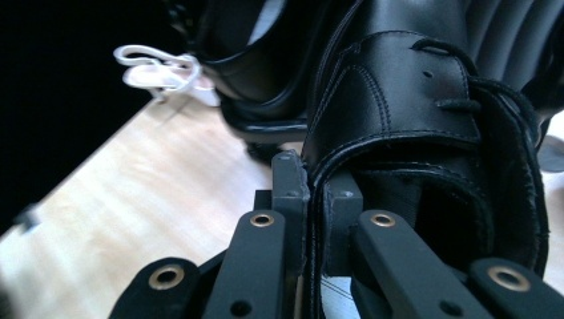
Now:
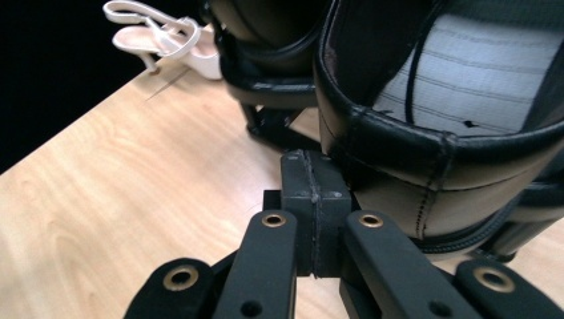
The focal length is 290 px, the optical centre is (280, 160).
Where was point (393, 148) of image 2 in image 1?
on the gripper
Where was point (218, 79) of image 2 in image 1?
[218, 106]
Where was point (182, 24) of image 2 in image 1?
[184, 60]
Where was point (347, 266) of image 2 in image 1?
on the gripper
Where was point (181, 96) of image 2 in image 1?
[187, 123]
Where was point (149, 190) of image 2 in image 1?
[169, 209]
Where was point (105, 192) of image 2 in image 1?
[132, 212]
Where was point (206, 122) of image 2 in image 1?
[212, 147]
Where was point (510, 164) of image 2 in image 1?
on the gripper
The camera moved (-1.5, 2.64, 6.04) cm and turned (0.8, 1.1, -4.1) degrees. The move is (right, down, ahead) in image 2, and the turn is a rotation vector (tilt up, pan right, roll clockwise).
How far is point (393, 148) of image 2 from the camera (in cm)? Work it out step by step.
In image 1: it moves with the camera, so can't triangulate
Depth ~ 7.2 cm
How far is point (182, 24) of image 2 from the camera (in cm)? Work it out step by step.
In image 1: (184, 60)
Lens distortion: small
With the camera's turn undone = (184, 60) rotated by (-0.8, -1.1, 4.1) degrees = (186, 57)
Disparity in y = 57 - 24 = 33 px
Pixels from centre = 57 - 160 = -103 px
Depth = (focal length * move down - pixels from centre * move ahead) / disparity = (290 * 2.64 - (-103) * 6.04) / 33 = (765.6 - (-622.12)) / 33 = 1387.72 / 33 = 42.1 cm
